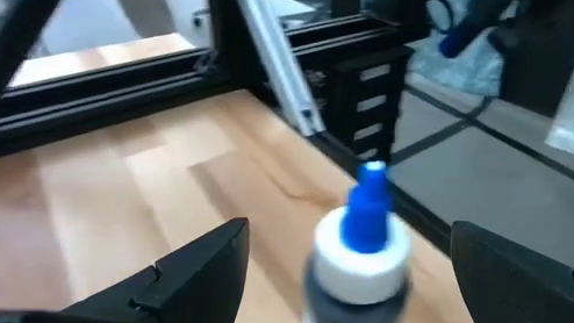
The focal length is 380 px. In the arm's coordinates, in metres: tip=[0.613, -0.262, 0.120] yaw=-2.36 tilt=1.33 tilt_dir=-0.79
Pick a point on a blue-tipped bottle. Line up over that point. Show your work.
Blue-tipped bottle: pixel (354, 270)
Where the gripper would land: (358, 239)
Offset right in the picture ≈ -0.001 m
Offset up in the picture ≈ -0.010 m
Picture right, in the arm's axes = (cos(yaw), sin(yaw)) = (cos(-2.36), sin(-2.36)) = (-0.710, -0.704)
Picture up, in the arm's axes = (-sin(yaw), cos(yaw)) = (0.704, -0.710)
Move = offset right × picture right + offset up × picture up = -0.001 × (-0.710, -0.704) + (-0.010) × (0.704, -0.710) = (-0.006, 0.008) m
Goal = tip + move = (0.613, -0.262) + (-0.006, 0.008) = (0.607, -0.254) m
Length of the move = √((-0.006)² + 0.008²) = 0.010 m
Lined up before moving (within 0.02 m)? 0.010 < 0.02, so yes
